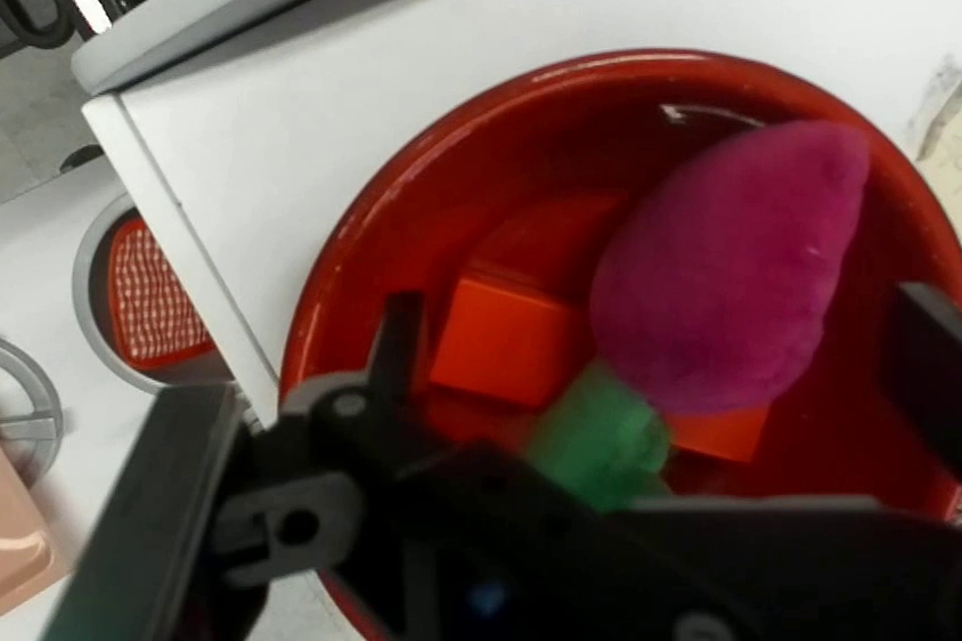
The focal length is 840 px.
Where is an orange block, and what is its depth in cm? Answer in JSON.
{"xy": [510, 340], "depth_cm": 21.5}
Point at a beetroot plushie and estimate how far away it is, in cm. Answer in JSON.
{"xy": [732, 265], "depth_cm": 17.1}
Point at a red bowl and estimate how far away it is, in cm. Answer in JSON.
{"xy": [417, 162], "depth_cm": 17.1}
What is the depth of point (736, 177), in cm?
17.5
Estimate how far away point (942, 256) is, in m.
0.185
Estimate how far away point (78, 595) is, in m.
0.076
